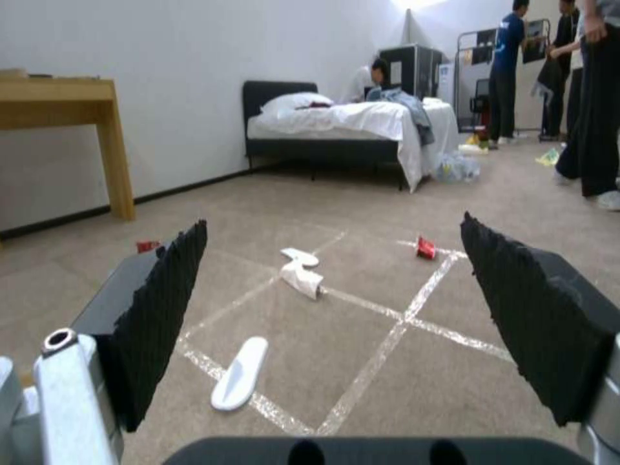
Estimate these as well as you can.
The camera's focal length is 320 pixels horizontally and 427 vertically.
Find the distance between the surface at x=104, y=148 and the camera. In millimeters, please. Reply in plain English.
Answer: The camera is separated from the surface at x=104, y=148 by 2448 mm.
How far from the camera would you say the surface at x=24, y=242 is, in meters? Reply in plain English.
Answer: The camera is separated from the surface at x=24, y=242 by 2.104 m.
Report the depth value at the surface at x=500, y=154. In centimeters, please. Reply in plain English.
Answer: The surface at x=500, y=154 has a depth from the camera of 401.3 cm.
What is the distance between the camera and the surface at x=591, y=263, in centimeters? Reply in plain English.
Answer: Seen from the camera, the surface at x=591, y=263 lies at a depth of 138.2 cm.
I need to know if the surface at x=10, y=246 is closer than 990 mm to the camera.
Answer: No.
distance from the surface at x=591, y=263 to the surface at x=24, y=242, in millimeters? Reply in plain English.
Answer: Measured point to point, the surface at x=591, y=263 and the surface at x=24, y=242 are 3265 mm apart.
